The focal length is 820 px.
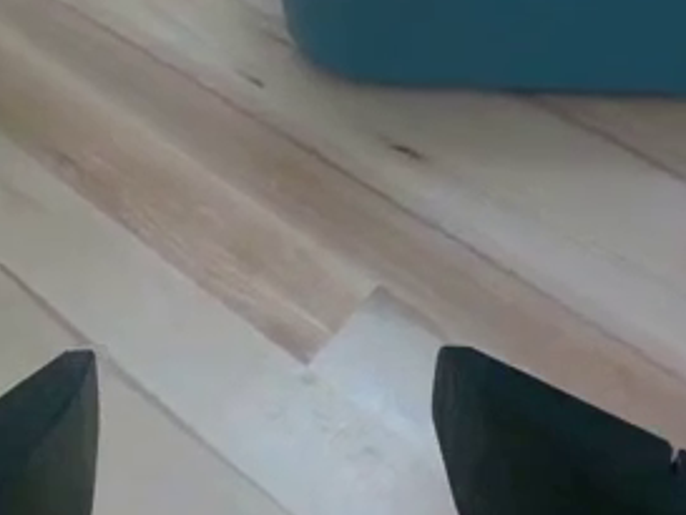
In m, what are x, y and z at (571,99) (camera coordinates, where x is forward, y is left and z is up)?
(0.370, -0.095, 0.068)

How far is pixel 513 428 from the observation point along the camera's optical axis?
88mm

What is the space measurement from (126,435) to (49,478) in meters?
0.211

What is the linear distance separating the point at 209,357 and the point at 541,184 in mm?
151

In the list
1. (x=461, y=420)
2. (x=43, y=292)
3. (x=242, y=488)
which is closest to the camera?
(x=461, y=420)

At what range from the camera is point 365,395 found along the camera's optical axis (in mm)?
293

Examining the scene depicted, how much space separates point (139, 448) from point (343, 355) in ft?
0.262

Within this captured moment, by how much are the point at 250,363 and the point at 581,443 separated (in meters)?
0.224

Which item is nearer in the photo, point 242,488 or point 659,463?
point 659,463

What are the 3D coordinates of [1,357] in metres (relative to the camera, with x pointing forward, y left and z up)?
(0.290, 0.128, -0.038)

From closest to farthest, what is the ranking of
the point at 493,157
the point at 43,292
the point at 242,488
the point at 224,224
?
the point at 242,488
the point at 43,292
the point at 224,224
the point at 493,157

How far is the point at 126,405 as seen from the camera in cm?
28.4

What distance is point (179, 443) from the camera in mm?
279

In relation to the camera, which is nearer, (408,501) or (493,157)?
(408,501)

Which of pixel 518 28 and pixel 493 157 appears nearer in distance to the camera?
pixel 518 28

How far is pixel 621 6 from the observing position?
0.312 m

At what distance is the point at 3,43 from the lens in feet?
1.231

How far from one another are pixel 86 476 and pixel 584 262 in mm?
264

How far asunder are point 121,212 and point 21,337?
2.62 inches

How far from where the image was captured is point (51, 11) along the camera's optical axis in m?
0.388

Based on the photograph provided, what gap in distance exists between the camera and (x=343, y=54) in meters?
0.350

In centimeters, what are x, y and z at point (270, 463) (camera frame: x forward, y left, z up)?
(27.8, 2.6, -7.0)

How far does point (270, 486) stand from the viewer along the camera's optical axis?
0.898 ft
